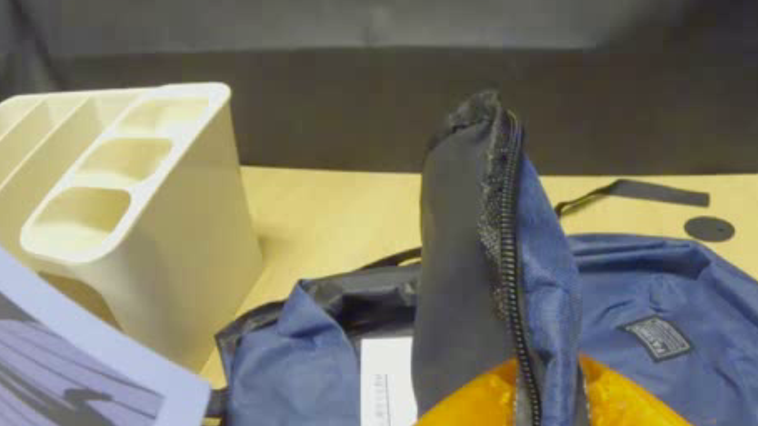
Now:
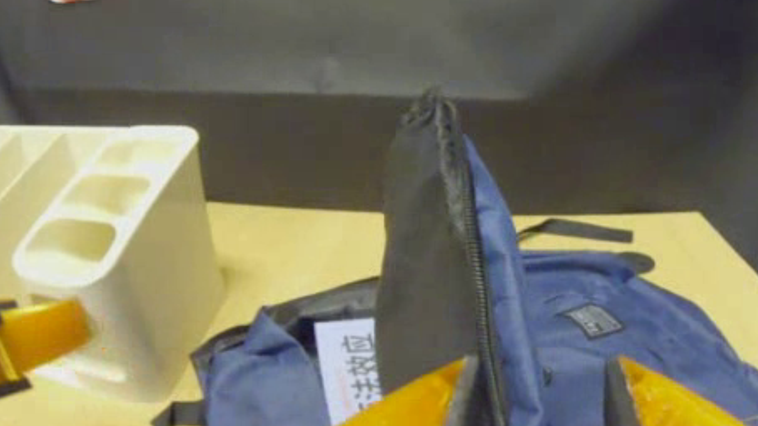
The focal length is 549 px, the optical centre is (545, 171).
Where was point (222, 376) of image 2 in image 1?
[249, 361]
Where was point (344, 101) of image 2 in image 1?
[397, 54]
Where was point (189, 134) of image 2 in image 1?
[220, 91]
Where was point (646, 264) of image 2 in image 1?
[725, 231]
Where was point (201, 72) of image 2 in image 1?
[241, 30]
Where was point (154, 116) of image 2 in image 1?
[188, 75]
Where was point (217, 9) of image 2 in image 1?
out of view
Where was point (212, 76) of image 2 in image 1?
[254, 33]
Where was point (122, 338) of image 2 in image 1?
[138, 316]
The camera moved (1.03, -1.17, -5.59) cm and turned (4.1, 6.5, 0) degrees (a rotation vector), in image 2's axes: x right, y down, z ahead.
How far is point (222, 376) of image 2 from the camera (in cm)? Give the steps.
Same point in image 1: (249, 361)
Lens distortion: too large to triangulate
Depth by eye ≈ 32.7 cm
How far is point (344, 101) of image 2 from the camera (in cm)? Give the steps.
Same point in image 1: (397, 54)
Lens distortion: too large to triangulate
Depth by eye ≈ 65.8 cm
